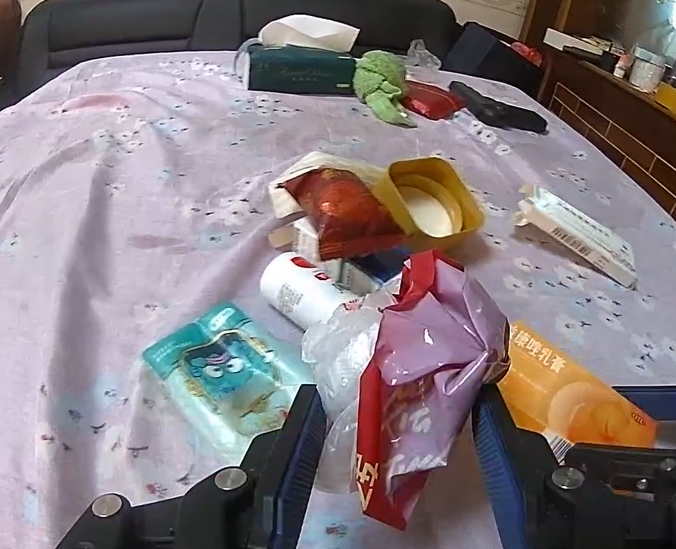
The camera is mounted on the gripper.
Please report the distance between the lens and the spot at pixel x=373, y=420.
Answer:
Estimated at 9.8 cm.
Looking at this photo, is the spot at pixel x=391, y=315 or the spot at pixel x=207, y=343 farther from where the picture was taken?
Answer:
The spot at pixel x=207, y=343 is the farther one.
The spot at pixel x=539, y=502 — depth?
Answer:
The camera is 6.5 cm from the spot at pixel x=539, y=502.
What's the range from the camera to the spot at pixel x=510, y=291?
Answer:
About 27.4 cm.
